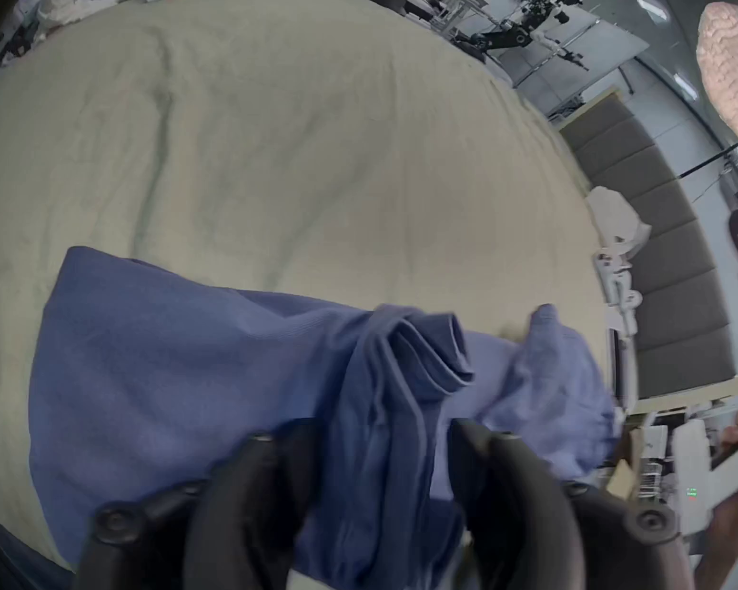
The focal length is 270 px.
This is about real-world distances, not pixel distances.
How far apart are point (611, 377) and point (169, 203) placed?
0.646 meters

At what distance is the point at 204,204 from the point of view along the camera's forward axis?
134 millimetres

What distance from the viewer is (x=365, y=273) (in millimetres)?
171

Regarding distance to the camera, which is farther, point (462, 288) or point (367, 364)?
point (462, 288)

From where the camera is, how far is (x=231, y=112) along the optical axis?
0.160 metres

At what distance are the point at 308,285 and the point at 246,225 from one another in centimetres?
5.1

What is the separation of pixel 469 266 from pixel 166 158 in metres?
0.246

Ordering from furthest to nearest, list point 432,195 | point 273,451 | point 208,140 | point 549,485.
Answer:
point 432,195
point 208,140
point 273,451
point 549,485

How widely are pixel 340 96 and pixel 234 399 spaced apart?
0.884ft

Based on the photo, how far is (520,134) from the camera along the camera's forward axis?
475 millimetres

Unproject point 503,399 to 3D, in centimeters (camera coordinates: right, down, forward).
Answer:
(9.1, 7.1, 15.9)

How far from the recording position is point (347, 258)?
0.168m

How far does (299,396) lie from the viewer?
0.106 metres

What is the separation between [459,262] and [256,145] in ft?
0.601

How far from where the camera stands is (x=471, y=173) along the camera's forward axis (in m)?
0.281

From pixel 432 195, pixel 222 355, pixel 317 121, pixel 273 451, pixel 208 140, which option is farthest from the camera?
pixel 432 195

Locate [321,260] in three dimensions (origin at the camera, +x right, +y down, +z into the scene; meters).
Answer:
(-0.028, -0.021, 0.159)

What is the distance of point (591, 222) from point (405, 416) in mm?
791

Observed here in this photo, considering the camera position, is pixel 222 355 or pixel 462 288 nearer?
pixel 222 355

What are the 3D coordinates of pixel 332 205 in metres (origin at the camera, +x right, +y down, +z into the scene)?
(-0.025, -0.061, 0.175)

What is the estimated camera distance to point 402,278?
0.184 metres

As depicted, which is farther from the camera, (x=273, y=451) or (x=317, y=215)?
(x=317, y=215)

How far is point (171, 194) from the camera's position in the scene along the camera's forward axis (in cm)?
12.6
